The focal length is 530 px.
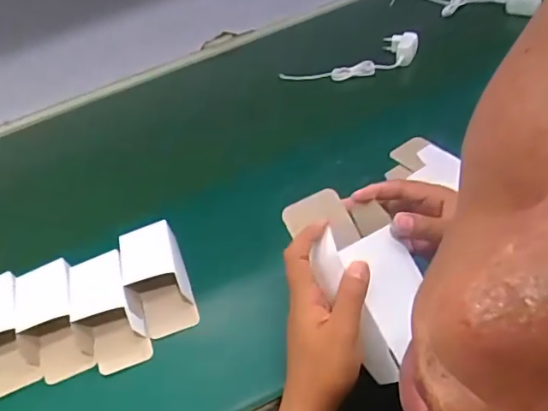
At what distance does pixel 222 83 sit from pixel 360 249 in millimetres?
838

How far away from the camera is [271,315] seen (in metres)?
0.65

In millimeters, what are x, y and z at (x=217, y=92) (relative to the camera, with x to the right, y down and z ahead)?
(-129, -255, 1197)

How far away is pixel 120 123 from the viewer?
1.18 metres

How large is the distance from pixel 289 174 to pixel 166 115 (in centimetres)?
48.2

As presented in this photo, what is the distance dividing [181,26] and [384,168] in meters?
0.67

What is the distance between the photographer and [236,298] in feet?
2.11

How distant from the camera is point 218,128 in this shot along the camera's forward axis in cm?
123.4

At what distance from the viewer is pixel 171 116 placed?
1.19 m

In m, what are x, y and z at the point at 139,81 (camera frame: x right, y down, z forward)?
(-0.287, -0.263, 1.120)

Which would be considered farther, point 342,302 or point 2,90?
point 2,90

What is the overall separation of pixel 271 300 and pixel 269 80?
71.4cm

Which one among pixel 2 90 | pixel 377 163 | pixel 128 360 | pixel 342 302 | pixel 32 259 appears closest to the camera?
pixel 342 302

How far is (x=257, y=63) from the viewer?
121.1cm

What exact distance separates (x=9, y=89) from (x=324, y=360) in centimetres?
108.8

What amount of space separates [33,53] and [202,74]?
36.0cm

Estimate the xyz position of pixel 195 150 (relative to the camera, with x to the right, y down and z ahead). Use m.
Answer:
(-0.189, -0.133, 1.271)

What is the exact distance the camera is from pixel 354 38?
1.19 metres

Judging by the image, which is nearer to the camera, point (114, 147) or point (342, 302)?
point (342, 302)

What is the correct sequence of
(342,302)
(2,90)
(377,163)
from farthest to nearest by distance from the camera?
(2,90) > (377,163) > (342,302)

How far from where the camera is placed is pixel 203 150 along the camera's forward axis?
1274 millimetres

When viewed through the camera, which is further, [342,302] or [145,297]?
[145,297]

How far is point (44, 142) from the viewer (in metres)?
1.21
